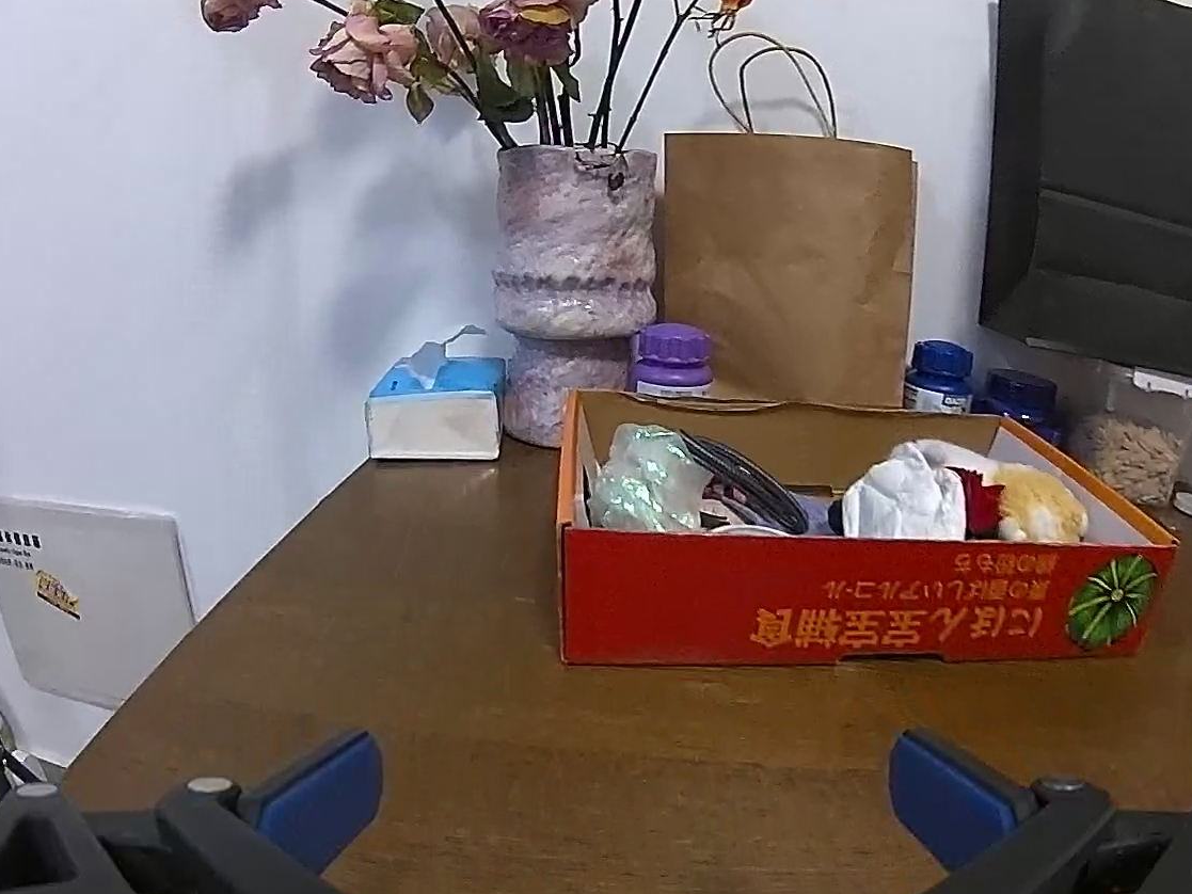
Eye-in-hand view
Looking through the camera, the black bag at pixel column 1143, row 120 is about 18.5 inches away.
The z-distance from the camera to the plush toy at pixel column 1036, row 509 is 15.1 inches.
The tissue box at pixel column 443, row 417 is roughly 2.5 inches across.
